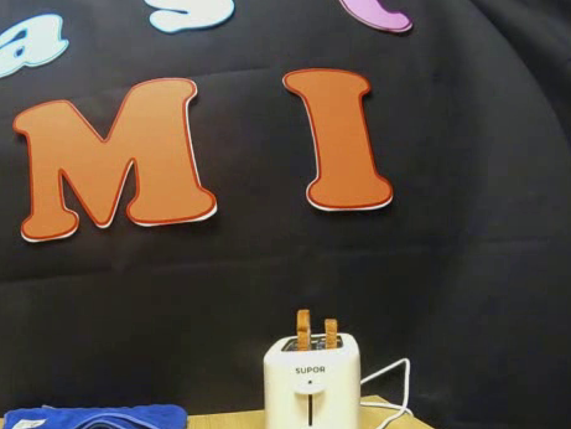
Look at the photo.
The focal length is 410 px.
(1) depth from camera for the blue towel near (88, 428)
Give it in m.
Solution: 0.446 m
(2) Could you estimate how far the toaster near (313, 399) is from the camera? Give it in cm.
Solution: 40.0 cm
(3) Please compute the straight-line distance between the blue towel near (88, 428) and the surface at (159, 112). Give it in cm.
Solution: 62.6 cm
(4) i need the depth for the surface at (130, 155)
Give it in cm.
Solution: 66.4 cm
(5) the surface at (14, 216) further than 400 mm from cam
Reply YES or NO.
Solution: YES
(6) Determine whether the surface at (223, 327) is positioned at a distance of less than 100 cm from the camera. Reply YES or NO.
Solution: YES
